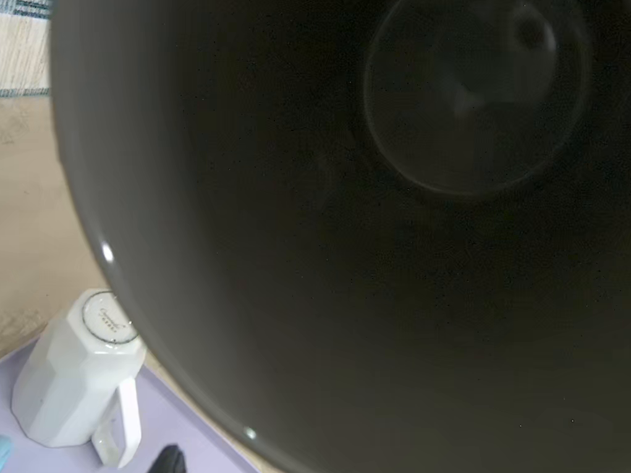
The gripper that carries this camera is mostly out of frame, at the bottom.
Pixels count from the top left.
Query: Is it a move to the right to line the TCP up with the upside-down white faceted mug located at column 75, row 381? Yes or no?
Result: no
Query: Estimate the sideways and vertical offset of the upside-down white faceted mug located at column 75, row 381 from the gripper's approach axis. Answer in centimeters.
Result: left 15.1 cm / down 13.4 cm
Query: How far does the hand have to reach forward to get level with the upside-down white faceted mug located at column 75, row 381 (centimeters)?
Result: approximately 16.1 cm
